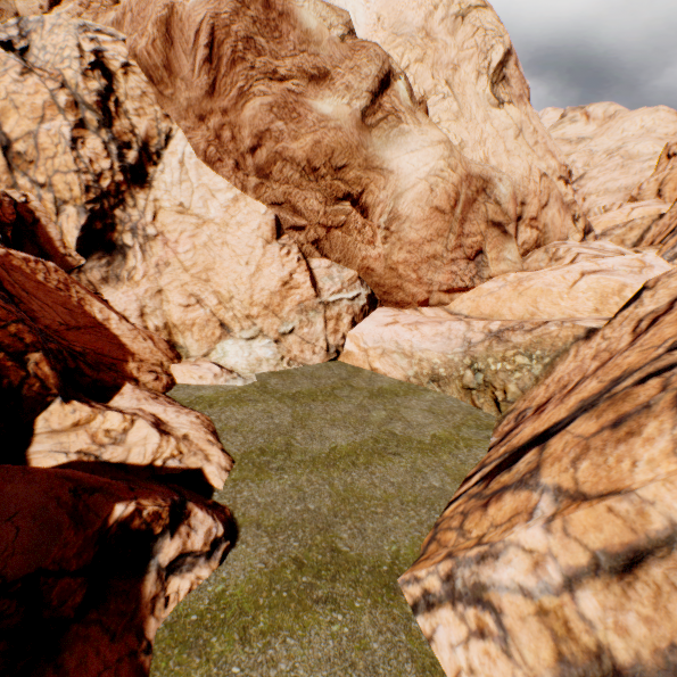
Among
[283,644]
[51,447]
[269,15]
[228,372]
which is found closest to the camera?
[283,644]

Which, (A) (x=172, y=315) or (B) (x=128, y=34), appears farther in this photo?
(B) (x=128, y=34)

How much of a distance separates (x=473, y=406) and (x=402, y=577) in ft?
24.0

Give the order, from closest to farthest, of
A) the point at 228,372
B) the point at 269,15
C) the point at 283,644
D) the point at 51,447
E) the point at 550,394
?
the point at 283,644
the point at 51,447
the point at 550,394
the point at 228,372
the point at 269,15

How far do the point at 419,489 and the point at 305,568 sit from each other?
129 inches

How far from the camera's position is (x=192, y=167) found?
15.1m

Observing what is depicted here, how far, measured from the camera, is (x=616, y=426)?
200 inches

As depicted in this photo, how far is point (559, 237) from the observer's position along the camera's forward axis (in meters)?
20.9

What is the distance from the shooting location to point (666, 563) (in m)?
3.57

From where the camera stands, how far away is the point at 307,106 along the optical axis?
1464 cm

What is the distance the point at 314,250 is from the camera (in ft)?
52.7

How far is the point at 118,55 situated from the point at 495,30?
60.8 ft

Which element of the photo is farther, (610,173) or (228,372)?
(610,173)

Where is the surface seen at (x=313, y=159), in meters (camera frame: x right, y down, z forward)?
(-1.03, -7.16, 14.76)

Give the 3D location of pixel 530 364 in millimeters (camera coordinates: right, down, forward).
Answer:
(5640, 784, 10858)

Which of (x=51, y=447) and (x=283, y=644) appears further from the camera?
(x=51, y=447)

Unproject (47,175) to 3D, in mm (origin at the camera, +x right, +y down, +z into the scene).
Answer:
(-10359, -5765, 12772)

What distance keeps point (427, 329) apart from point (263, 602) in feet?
36.8

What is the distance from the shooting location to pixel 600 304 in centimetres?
1293

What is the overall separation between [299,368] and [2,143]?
1314cm

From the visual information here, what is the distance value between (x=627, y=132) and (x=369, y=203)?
186 ft

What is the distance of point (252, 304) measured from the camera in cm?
1366

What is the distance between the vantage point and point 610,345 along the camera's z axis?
8487 millimetres
